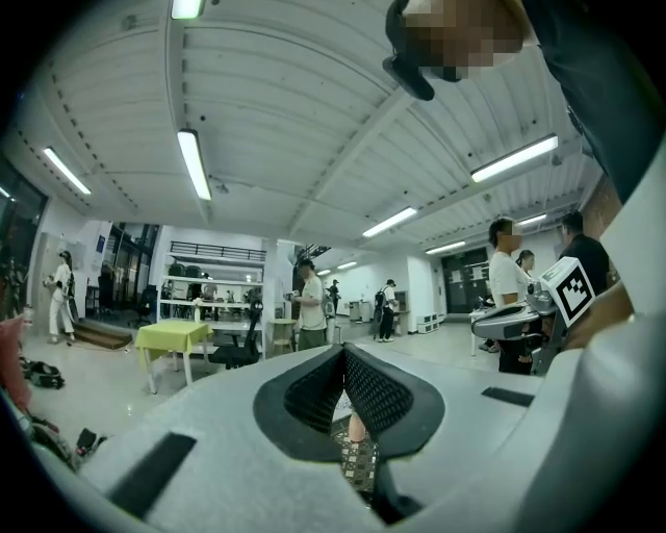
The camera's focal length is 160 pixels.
the spot at (255,168) distance from viewpoint: 1.8 meters.
lens-to-spot at (196,259) distance: 2.3 meters.
nearer item, the spot at (476,208) vs the spot at (406,210): The spot at (406,210).
viewer distance to the spot at (459,253): 5.3 meters.
further back: the spot at (459,211) or the spot at (231,201): The spot at (459,211).
